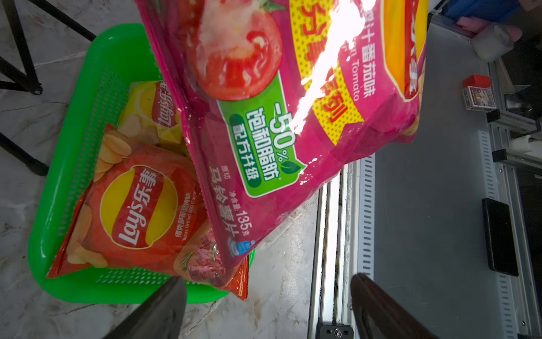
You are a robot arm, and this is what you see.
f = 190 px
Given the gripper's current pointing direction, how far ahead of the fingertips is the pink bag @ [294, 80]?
approximately 0.042 metres

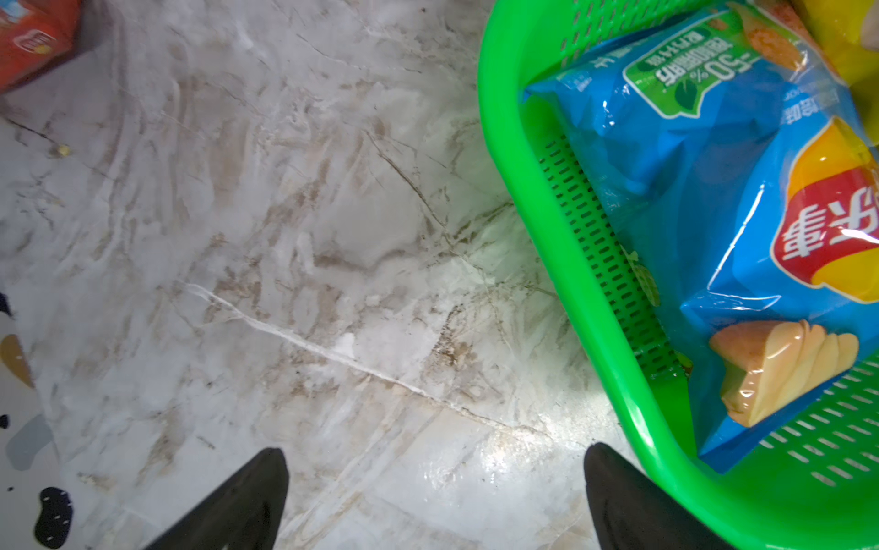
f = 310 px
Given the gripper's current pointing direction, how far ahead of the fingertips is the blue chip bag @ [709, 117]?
approximately 0.082 metres

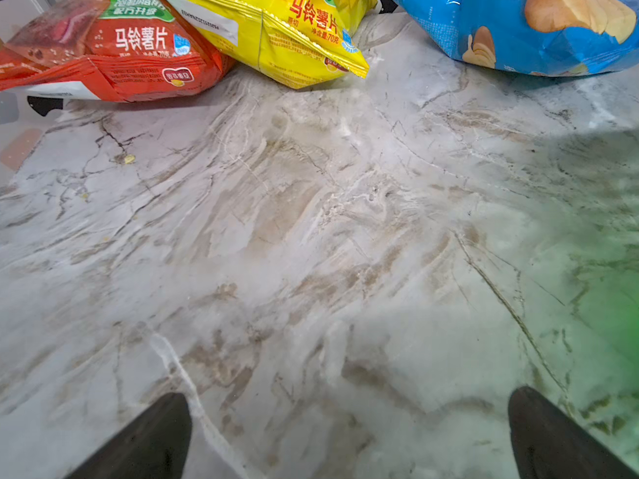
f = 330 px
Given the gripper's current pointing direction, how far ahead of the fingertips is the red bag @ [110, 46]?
approximately 0.186 metres

